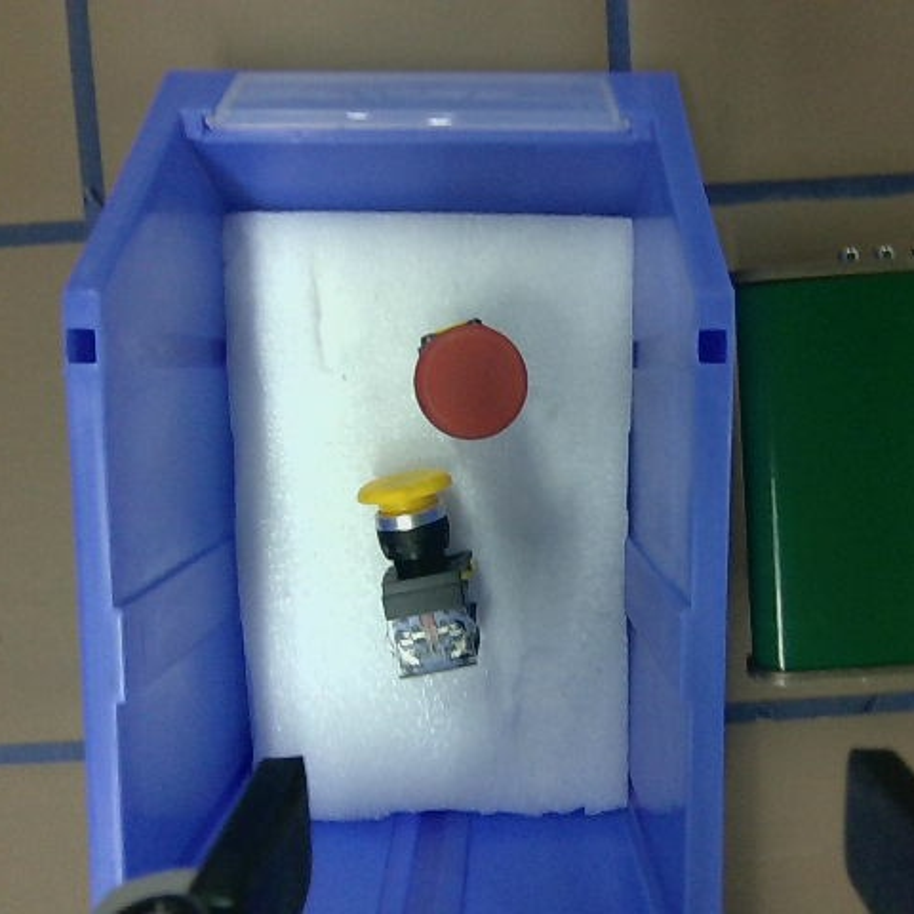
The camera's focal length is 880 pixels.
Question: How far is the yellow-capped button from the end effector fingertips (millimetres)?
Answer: 193

